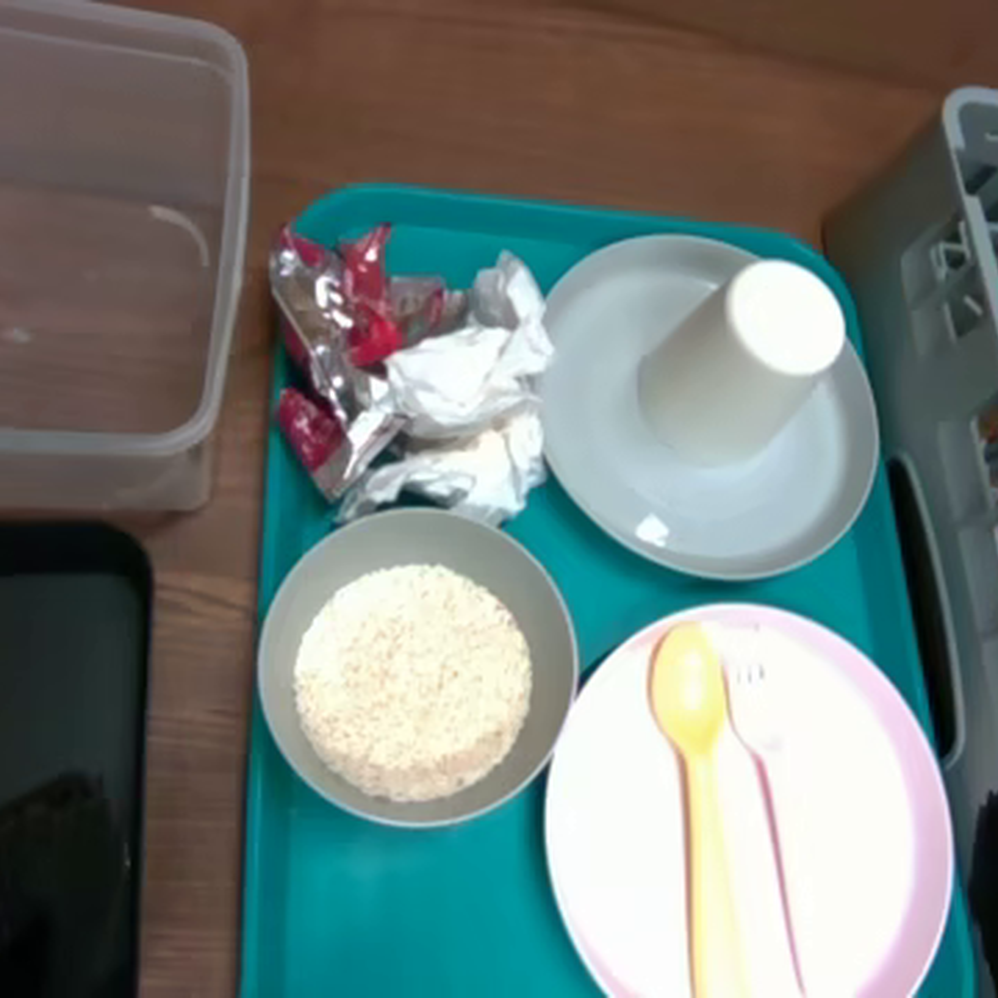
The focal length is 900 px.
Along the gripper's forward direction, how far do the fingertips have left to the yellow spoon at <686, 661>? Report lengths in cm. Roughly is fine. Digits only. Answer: 26
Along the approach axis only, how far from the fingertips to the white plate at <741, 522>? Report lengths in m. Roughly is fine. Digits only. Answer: 0.32
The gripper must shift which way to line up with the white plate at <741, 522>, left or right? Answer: right
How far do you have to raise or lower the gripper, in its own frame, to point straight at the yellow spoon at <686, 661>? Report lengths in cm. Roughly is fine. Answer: 17 down
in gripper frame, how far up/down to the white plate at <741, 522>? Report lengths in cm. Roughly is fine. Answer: 13 down
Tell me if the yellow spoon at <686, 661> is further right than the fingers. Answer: Yes.
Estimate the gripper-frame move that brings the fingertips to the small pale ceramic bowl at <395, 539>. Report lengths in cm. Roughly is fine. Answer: 6 to the left, 10 down, 26 forward
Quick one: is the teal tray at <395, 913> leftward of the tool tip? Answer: Yes.
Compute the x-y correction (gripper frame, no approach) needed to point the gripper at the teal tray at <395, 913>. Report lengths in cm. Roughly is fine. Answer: 6 to the left, 23 down
